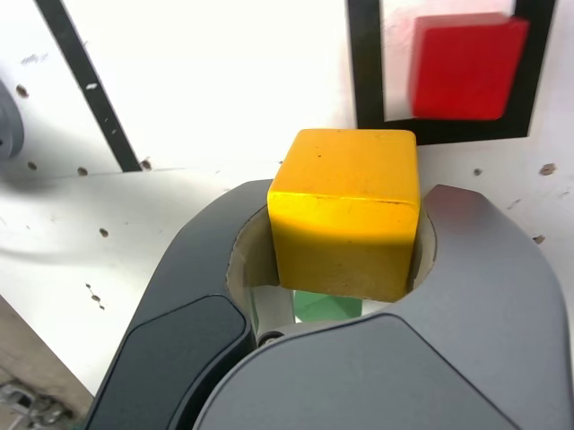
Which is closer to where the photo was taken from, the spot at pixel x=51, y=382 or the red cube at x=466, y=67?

the red cube at x=466, y=67

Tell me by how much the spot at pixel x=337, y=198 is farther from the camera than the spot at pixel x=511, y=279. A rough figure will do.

0.02 m

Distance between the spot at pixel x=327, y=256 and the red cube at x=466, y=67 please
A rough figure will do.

0.11 m

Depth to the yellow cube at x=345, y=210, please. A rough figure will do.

0.09 m

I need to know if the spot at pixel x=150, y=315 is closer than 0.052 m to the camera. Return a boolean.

false

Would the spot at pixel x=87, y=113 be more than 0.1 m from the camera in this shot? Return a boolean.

true

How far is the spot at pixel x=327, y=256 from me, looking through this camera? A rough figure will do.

0.10 m

